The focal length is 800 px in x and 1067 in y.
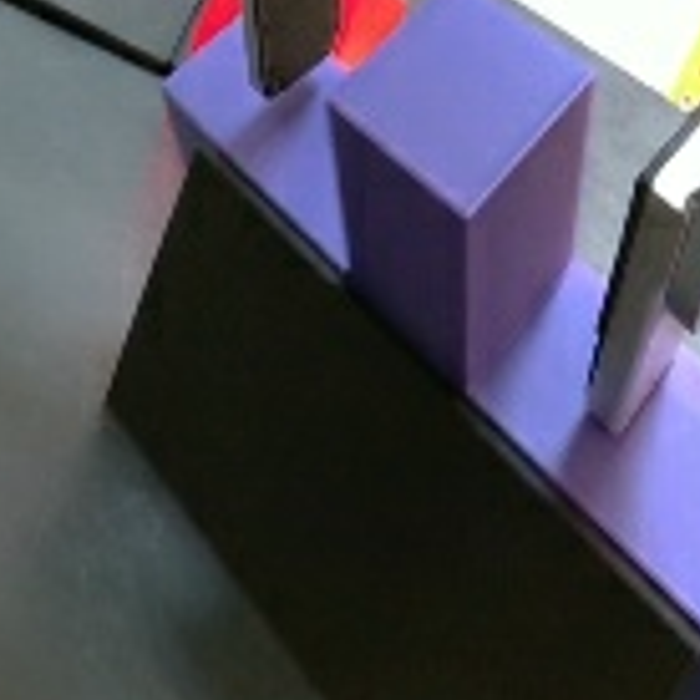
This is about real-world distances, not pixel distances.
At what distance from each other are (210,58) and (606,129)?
0.33m

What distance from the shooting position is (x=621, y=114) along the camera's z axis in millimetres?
457

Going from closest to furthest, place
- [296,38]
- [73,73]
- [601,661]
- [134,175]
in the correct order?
[601,661] → [296,38] → [134,175] → [73,73]

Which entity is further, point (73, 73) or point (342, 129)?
point (73, 73)

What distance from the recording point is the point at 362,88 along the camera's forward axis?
125 millimetres

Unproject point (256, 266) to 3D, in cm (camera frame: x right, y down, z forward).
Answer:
(-1.8, -1.2, 15.7)

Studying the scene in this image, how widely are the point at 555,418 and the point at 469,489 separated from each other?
0.056 feet

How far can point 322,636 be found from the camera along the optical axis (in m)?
0.14

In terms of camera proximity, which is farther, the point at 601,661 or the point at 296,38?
the point at 296,38

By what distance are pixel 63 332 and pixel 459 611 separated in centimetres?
11.2

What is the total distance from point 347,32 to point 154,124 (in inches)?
4.27

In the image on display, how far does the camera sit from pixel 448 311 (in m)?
0.13

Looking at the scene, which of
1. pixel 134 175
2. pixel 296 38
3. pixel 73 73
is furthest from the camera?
pixel 73 73

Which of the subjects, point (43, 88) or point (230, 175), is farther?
point (43, 88)

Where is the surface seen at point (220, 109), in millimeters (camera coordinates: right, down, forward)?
(-28, -40, 175)

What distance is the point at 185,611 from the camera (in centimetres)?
14.2

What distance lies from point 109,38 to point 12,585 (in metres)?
0.39

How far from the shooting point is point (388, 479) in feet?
0.46

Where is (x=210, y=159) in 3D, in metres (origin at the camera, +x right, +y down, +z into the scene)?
(-0.028, -0.029, 0.165)

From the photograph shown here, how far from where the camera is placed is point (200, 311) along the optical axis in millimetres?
165

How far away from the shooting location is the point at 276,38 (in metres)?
0.15

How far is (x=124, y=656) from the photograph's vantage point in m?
0.13

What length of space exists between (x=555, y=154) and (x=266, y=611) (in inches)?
3.27
